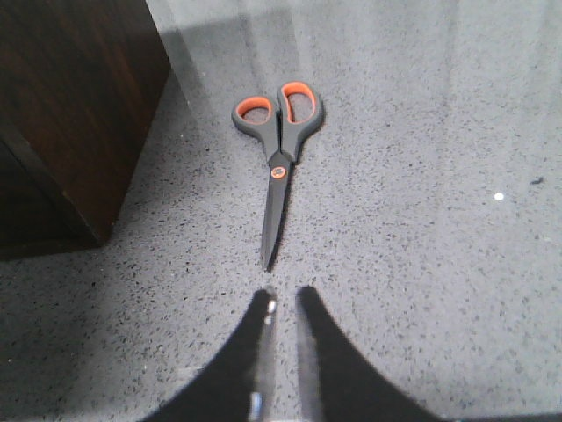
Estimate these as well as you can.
What's the distance from the claw tips to the scissors near x=279, y=132 in cm?
25.1

